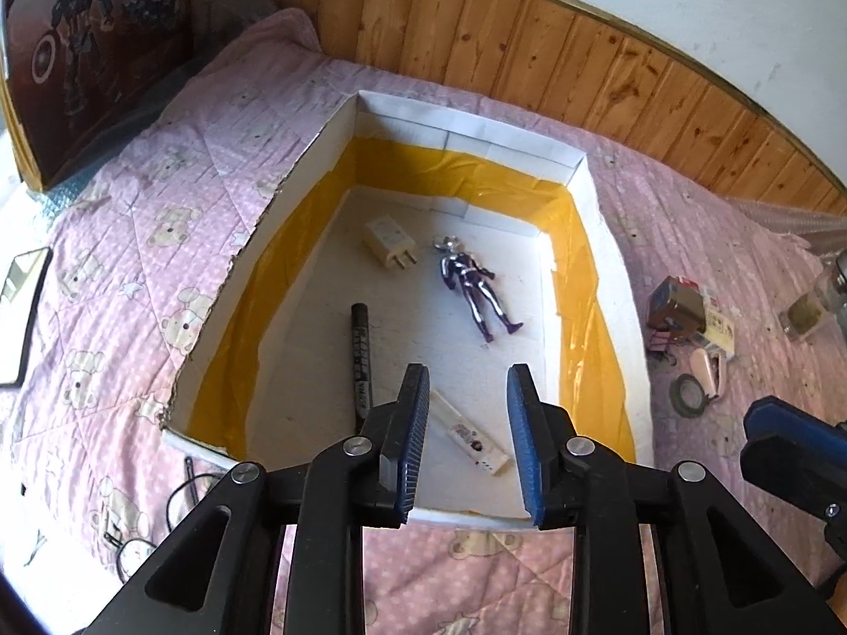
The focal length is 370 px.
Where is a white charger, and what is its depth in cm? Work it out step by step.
Position in the image: (387, 243)
Edges: (371, 221), (408, 264)
Apparent size = √((408 − 371)² + (264 − 221)²) = 57 px
Physical size ≈ 5.3 cm
Depth = focal length × physical size ÷ apparent size = 370 × 5.3 ÷ 57 = 34.4 cm
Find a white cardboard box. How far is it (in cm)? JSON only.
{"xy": [469, 131], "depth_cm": 32.1}
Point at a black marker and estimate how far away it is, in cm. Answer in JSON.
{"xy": [359, 355], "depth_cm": 26.5}
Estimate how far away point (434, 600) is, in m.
0.177
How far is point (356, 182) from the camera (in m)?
0.375
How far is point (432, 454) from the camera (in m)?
0.245
